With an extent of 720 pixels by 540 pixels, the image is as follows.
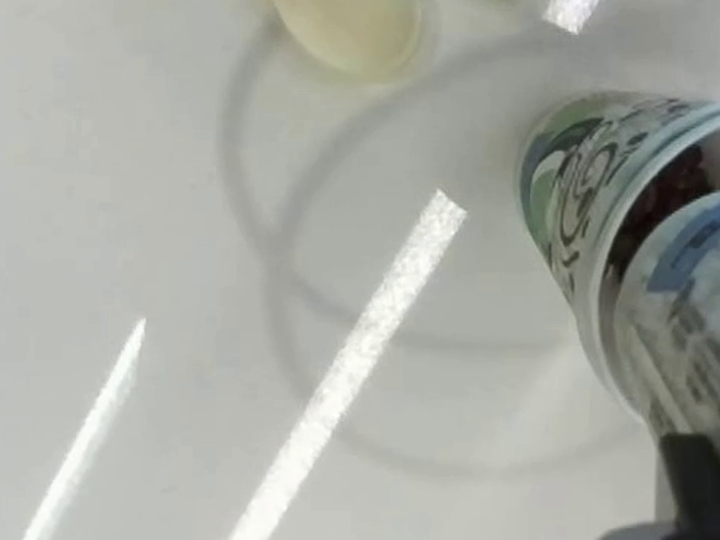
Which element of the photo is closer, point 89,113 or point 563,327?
point 89,113

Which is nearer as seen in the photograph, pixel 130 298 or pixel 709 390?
pixel 709 390

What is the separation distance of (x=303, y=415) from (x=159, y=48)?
0.417 feet

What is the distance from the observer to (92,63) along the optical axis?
0.334 metres

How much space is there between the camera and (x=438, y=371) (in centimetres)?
37.5

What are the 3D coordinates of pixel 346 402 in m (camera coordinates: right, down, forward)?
(-0.004, 0.046, 0.375)

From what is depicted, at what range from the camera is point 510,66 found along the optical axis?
34.6 cm

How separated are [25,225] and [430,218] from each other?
0.405 feet

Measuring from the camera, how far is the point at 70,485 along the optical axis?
0.373 m

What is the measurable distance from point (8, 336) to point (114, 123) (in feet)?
0.250

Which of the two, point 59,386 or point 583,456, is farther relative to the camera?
point 583,456

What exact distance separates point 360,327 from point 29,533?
131mm

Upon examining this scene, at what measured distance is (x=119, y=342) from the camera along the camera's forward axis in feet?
1.181

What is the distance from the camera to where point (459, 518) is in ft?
1.297

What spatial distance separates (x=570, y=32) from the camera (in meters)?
0.344

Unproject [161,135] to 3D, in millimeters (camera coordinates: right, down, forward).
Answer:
(-58, -40, 342)

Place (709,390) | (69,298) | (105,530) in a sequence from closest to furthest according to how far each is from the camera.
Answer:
(709,390) → (69,298) → (105,530)

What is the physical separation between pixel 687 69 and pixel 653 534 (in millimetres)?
247

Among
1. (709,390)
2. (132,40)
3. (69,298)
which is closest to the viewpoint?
(709,390)

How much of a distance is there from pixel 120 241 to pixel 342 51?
91 millimetres

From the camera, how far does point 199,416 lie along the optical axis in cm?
37.1

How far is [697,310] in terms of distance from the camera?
17.9 cm

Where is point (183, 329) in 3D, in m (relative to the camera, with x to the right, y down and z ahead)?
(-0.056, 0.020, 0.361)
